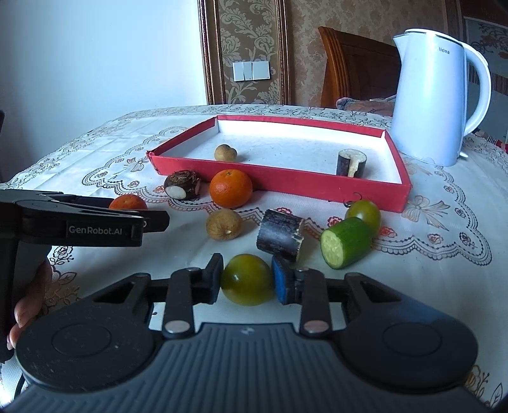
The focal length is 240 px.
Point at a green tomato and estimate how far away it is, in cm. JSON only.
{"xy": [247, 280], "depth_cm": 11.8}
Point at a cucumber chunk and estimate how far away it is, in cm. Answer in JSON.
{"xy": [344, 243], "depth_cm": 15.4}
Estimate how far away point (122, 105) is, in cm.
92.1
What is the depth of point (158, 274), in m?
0.172
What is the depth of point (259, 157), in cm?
33.9
